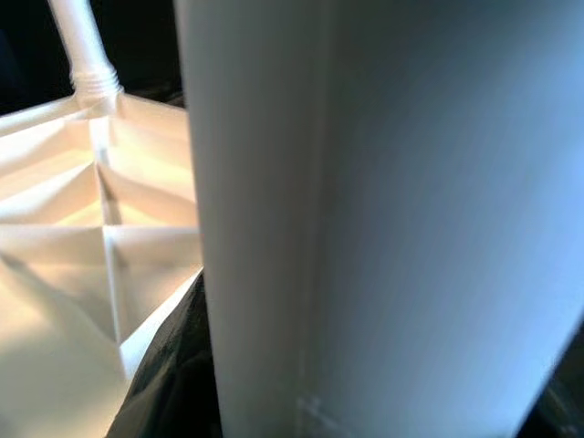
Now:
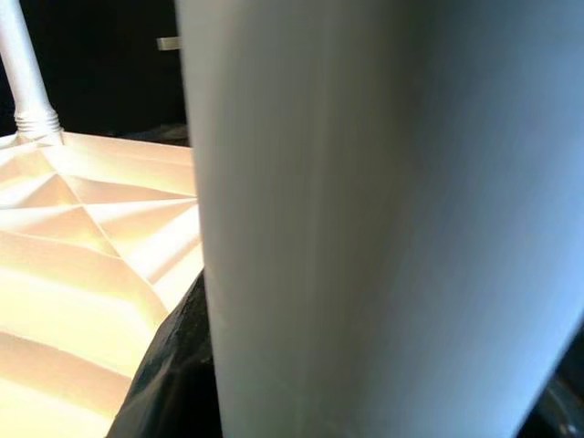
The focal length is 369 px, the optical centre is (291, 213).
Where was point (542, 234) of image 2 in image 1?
out of view
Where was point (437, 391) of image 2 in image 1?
out of view
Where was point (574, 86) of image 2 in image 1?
out of view
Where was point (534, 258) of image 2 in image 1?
out of view
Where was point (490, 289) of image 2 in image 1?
out of view
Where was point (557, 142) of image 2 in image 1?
out of view
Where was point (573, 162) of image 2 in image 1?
out of view
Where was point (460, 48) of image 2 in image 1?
out of view
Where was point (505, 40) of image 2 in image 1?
out of view
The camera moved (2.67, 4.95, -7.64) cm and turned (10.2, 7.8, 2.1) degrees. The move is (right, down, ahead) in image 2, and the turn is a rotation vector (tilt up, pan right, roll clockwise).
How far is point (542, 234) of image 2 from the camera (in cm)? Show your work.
Match in image 1: out of view, so can't triangulate
Depth ~ 5.3 cm
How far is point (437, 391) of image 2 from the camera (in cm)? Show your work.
Match in image 1: out of view, so can't triangulate
Depth ~ 6.1 cm
